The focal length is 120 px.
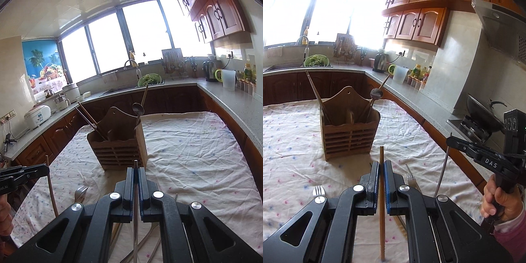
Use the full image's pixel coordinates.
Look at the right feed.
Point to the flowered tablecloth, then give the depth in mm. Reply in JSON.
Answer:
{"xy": [274, 142], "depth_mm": 259}

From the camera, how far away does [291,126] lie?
1.115 ft

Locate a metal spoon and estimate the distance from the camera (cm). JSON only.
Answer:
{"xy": [376, 93], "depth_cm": 32.3}

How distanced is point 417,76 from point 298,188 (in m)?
1.411

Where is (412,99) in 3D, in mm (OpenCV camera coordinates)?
(118, -213, 803)

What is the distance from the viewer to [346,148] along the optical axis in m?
0.318

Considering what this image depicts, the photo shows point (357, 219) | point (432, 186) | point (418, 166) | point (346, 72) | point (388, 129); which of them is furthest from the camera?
point (346, 72)

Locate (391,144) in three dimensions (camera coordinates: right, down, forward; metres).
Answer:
(-0.012, 0.048, 0.450)

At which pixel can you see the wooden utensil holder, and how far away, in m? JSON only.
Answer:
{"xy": [349, 131], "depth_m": 0.289}

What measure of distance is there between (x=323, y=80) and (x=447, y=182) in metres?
1.302

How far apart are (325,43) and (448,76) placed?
5.226 feet

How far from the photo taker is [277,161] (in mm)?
220

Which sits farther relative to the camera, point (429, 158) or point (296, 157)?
point (429, 158)

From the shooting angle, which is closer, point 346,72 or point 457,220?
point 457,220

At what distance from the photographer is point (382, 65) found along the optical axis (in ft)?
4.387

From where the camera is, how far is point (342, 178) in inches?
10.99

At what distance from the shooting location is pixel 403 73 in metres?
1.093

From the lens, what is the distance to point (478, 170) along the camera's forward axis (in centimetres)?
44.3

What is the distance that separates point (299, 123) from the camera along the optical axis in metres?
0.369

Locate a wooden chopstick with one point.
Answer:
(382, 202)

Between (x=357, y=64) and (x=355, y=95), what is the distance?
146.8 centimetres
